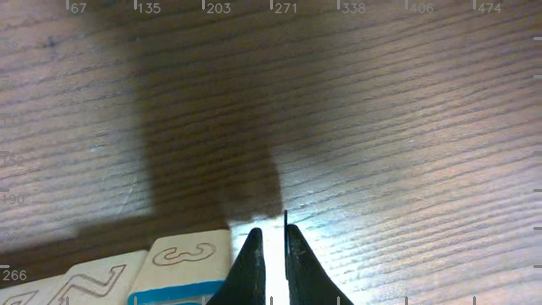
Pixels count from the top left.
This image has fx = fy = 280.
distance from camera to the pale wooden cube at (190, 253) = 9 centimetres
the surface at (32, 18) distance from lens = 9 centimetres
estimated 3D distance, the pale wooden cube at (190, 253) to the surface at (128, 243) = 3 centimetres
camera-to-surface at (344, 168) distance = 11 centimetres
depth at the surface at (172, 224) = 10 centimetres
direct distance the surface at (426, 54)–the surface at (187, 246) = 11 centimetres
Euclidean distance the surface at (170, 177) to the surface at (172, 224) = 2 centimetres
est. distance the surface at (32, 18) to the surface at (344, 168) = 12 centimetres
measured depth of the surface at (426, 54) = 10 centimetres
